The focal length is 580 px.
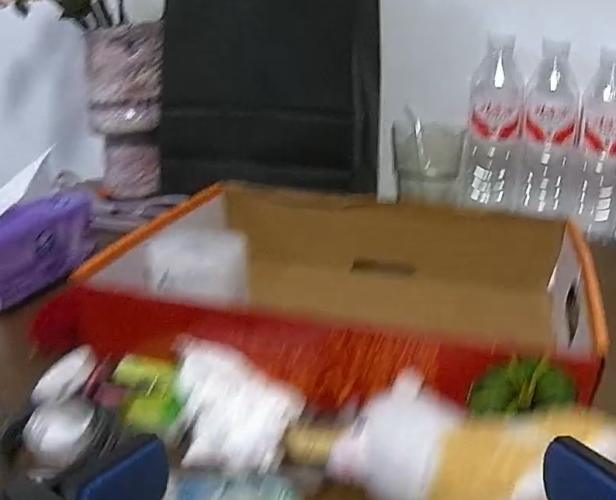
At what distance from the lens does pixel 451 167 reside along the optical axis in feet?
2.181

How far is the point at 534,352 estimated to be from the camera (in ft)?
0.911

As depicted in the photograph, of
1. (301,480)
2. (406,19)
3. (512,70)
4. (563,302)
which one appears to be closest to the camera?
(301,480)

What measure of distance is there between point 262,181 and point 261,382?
0.386 m

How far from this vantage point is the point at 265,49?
2.046ft

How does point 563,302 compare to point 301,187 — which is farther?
point 301,187

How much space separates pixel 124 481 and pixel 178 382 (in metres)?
0.227

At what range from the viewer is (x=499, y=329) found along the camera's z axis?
0.429m

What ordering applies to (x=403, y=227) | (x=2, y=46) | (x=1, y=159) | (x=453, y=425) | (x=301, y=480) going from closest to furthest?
(x=453, y=425)
(x=301, y=480)
(x=403, y=227)
(x=2, y=46)
(x=1, y=159)

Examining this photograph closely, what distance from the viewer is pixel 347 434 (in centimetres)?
27.5

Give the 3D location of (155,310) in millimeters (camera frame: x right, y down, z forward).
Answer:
(-92, 35, 338)

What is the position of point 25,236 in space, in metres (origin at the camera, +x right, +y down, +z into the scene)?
(-0.255, -0.016, 0.476)

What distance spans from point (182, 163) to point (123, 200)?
122 millimetres

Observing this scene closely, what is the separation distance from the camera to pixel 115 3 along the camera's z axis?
0.711 m

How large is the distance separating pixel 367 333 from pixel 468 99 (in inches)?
17.92

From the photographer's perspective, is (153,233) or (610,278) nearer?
(153,233)

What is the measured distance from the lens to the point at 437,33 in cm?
64.8

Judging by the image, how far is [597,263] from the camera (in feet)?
1.840

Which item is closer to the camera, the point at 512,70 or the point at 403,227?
the point at 403,227

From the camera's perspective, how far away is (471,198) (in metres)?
0.661

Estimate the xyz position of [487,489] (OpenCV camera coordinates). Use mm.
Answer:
(69, 92, 202)

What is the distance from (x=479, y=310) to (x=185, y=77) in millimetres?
441

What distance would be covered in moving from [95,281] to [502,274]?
34.2cm
